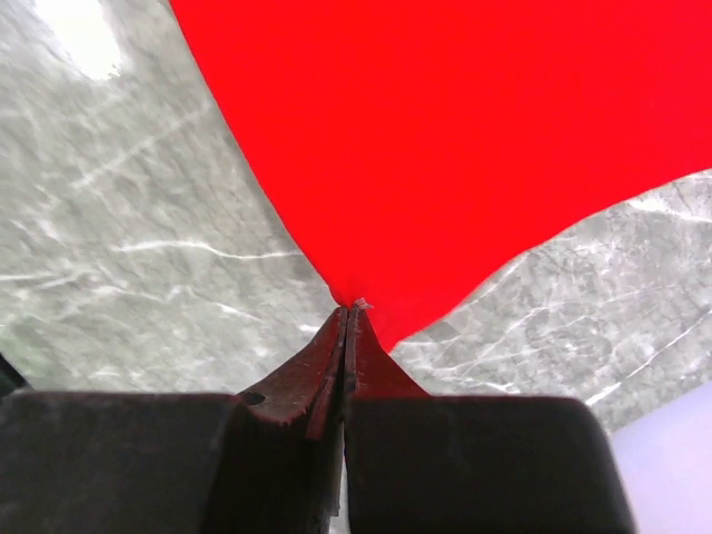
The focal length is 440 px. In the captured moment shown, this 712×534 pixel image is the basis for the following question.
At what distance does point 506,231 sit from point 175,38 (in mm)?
195

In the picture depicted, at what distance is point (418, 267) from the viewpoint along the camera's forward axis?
9.80 inches

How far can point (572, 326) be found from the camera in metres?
0.284

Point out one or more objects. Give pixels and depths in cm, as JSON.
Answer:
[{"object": "t-shirt", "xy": [467, 145], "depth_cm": 23.0}]

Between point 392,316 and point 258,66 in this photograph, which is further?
point 392,316

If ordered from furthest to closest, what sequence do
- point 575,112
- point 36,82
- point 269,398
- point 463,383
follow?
point 463,383 → point 575,112 → point 36,82 → point 269,398

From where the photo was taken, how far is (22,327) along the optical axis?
220 mm

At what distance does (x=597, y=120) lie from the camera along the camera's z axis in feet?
0.787

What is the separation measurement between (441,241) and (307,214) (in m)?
0.076

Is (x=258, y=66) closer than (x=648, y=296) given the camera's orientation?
Yes

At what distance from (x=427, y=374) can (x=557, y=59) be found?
19.1 cm

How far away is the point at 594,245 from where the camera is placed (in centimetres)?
26.8

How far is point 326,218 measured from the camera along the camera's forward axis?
230mm

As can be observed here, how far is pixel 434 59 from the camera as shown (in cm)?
21.2

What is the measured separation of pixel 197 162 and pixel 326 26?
88mm

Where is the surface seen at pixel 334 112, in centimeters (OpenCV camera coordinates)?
(-1.5, -7.4, 21.2)

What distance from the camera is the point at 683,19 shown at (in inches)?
9.11

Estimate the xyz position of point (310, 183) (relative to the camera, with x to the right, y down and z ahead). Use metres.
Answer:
(-0.027, -0.041, 0.222)
